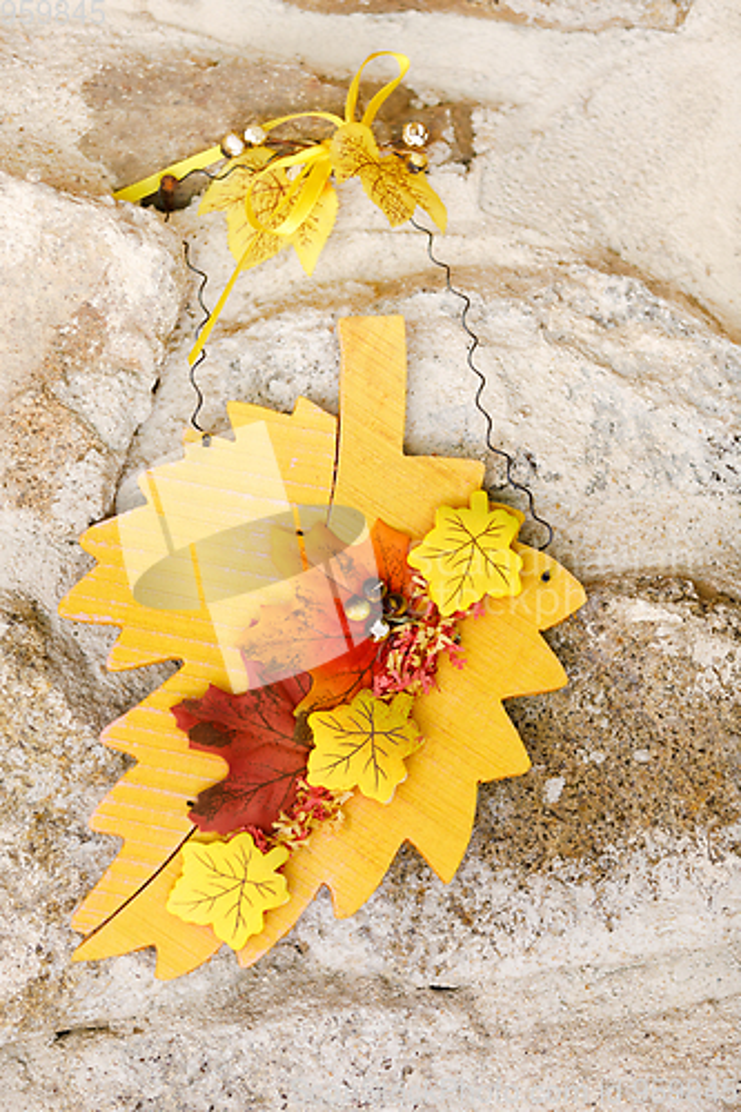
* **the wooden leaf-shaped cutout at (228, 621) / the autumn decoration hanging at (308, 621) distance:** 2.9 cm
* **the autumn decoration hanging major axis length:** 30.8 cm
* **max dimension of the curly wire hanger at (481, 390):** 12.5 cm
* **max-extent winner the wooden leaf-shaped cutout vs the artificial flower cluster:** the wooden leaf-shaped cutout
* **measured depth of the curly wire hanger at (481, 390):** 40.5 cm
